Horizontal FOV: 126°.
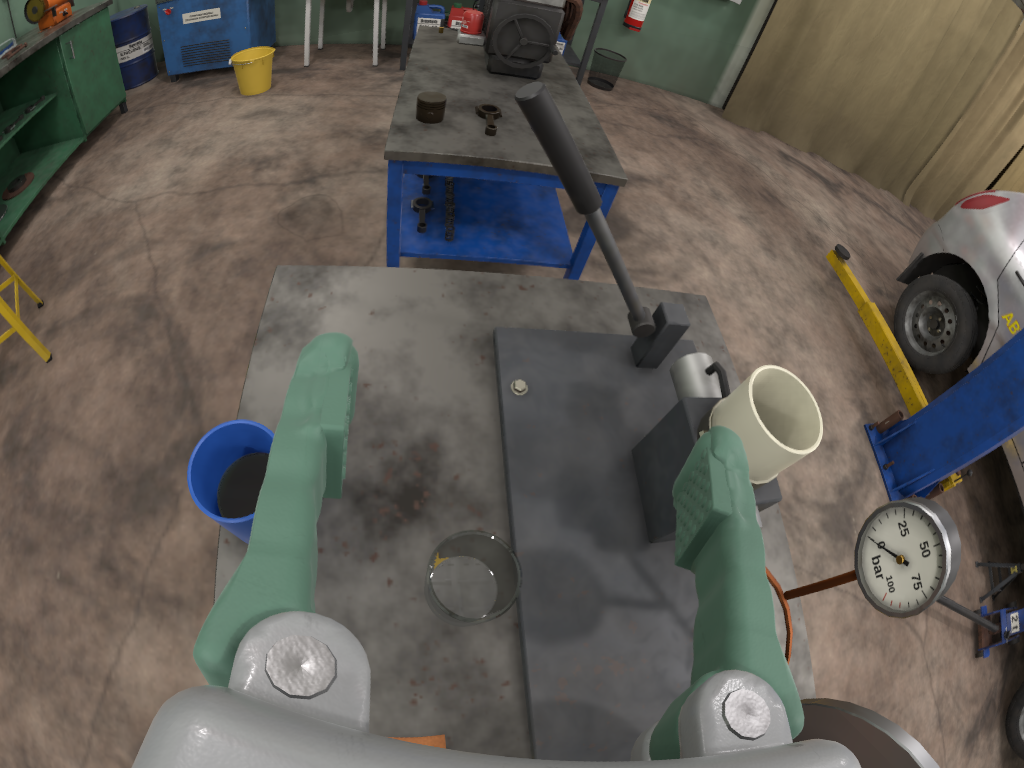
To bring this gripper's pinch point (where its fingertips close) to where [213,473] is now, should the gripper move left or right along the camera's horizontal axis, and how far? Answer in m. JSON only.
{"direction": "left", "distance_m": 0.247}

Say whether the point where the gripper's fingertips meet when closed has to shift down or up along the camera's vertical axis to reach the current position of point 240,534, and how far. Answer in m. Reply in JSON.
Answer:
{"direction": "down", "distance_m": 0.103}

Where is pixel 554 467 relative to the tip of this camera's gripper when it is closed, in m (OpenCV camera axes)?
(0.036, 0.068, 0.300)

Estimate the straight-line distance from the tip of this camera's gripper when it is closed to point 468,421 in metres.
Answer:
0.329

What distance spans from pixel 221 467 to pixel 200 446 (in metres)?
0.045

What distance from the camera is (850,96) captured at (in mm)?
3037

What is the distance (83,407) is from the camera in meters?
1.072

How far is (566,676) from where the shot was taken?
0.334m

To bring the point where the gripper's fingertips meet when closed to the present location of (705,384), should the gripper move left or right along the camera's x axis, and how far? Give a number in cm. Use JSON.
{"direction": "right", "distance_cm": 16.7}

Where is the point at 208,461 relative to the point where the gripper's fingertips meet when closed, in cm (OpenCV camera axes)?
(-24.3, 5.0, 17.2)

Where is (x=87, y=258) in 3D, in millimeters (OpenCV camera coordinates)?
(-1835, -542, 1360)

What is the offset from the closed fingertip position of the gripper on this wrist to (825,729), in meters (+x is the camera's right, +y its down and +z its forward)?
(0.188, 0.201, 0.047)

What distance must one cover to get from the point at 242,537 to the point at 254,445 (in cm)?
7.7

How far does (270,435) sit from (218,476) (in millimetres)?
80

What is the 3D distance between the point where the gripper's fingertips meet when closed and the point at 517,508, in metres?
0.290

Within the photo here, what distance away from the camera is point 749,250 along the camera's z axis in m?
2.208

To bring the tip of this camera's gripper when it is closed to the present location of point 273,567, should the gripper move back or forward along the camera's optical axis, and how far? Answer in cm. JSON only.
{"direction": "back", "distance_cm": 7.5}

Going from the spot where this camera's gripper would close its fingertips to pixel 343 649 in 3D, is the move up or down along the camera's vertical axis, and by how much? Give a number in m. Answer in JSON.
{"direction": "down", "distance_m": 0.023}

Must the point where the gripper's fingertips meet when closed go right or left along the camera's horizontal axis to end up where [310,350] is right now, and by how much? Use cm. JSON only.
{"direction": "left", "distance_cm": 5.7}

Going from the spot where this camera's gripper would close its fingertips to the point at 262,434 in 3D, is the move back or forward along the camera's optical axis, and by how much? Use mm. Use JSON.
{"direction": "forward", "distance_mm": 185}
